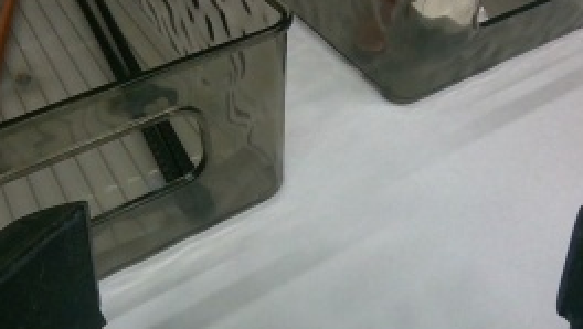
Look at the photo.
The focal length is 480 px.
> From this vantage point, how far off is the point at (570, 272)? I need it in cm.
about 8.5 cm
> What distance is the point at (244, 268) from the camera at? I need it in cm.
about 17.4 cm
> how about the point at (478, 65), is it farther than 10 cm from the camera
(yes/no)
yes
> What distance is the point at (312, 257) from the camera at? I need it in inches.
about 7.0 in
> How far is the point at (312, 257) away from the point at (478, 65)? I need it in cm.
about 13.9 cm
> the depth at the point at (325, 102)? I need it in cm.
about 23.7 cm
